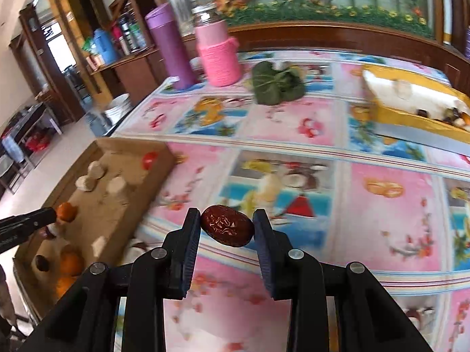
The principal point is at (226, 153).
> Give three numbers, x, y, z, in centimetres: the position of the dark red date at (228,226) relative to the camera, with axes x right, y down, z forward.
(0.2, 3.7, 11.2)
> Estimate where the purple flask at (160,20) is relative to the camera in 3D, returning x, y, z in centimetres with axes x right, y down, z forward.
(-14.2, -31.2, 36.7)
